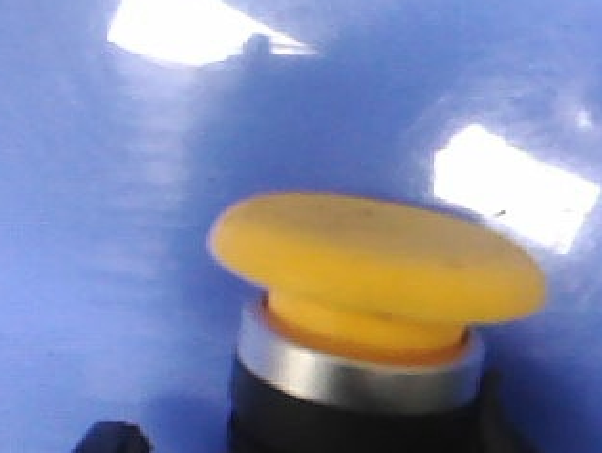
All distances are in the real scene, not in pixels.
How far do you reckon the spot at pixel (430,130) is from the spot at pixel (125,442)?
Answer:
5.8cm
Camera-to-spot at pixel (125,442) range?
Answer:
About 11.3cm.
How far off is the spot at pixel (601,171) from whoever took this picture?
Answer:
Roughly 12.9cm.
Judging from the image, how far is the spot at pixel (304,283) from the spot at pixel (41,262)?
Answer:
My estimate is 4.7cm.
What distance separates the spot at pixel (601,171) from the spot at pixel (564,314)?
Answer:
About 2.1cm apart.
